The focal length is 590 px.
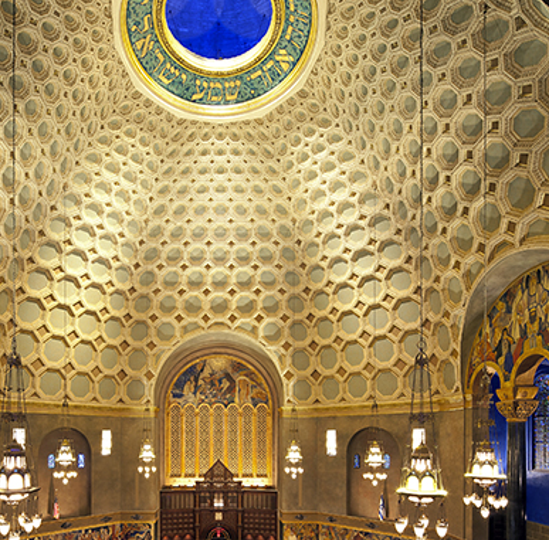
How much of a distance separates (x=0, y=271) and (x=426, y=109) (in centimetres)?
1504

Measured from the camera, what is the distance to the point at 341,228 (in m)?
23.9

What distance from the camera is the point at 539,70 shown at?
14603mm

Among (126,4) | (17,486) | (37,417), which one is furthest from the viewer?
(37,417)

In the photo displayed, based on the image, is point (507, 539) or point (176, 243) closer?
point (507, 539)

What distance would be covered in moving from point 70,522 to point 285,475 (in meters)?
9.49

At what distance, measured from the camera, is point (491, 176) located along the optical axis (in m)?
17.2

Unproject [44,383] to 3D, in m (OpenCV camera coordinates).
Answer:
(-9.47, 4.68, 23.14)

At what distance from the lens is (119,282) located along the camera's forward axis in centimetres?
2480

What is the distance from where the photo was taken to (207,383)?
28.3 metres

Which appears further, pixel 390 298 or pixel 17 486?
pixel 390 298

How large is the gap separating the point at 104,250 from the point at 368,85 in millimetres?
11949

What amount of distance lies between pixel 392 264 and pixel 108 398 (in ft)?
44.3

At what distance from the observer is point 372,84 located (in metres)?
19.3

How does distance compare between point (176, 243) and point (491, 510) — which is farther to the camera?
point (176, 243)

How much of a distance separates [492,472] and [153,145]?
654 inches

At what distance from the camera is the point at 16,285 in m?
21.0

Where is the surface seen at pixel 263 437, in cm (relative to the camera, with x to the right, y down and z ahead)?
(-58, 816, 2813)

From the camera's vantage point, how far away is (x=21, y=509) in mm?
21249

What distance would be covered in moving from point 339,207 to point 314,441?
1052 cm

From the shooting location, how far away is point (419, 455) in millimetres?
10132

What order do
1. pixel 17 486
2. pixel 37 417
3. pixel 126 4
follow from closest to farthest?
pixel 17 486, pixel 126 4, pixel 37 417

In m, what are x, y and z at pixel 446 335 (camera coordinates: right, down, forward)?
(6.11, 2.38, 21.61)
